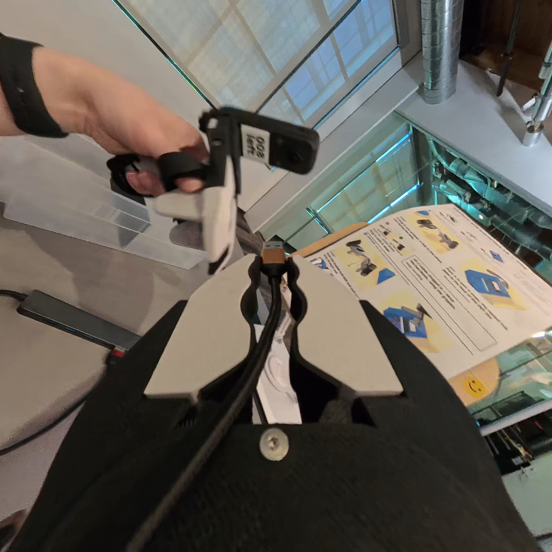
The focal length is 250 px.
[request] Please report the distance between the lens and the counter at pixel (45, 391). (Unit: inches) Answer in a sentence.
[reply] The estimated depth of the counter at pixel (45, 391) from the camera is 9.0 inches.
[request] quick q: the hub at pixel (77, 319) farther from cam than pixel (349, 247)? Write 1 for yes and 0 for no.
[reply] 0
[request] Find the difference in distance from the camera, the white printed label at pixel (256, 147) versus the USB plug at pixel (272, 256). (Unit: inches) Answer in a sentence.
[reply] The depth gap between the USB plug at pixel (272, 256) and the farther white printed label at pixel (256, 147) is 4.9 inches.
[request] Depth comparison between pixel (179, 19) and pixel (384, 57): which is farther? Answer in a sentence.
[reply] From the camera's viewpoint, the farther of pixel (179, 19) and pixel (384, 57) is pixel (384, 57).
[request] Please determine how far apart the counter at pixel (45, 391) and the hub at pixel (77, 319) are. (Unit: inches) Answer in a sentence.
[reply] The hub at pixel (77, 319) lies at a distance from the counter at pixel (45, 391) of about 3.0 inches.
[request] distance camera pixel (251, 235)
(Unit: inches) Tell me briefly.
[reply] Pixel (251, 235) has a depth from the camera of 139.6 inches.
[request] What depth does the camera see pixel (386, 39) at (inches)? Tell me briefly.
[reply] Pixel (386, 39) has a depth from the camera of 108.2 inches.
